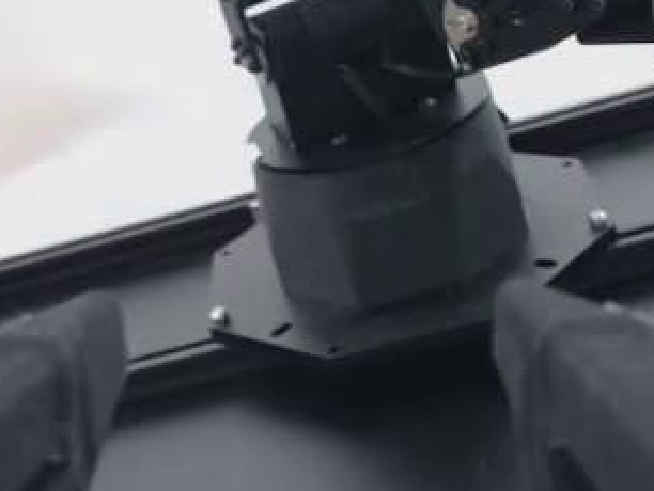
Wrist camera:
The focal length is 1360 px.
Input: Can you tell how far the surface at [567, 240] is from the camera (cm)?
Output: ~65.8 cm.
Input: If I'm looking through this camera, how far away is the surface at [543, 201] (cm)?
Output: ~69.7 cm.
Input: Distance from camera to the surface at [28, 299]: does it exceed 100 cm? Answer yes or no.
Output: No.
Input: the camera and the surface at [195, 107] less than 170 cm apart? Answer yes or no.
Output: Yes.
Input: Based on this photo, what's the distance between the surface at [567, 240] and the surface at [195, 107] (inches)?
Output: ~11.6 in.
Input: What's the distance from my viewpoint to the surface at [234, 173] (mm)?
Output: ~881 mm.
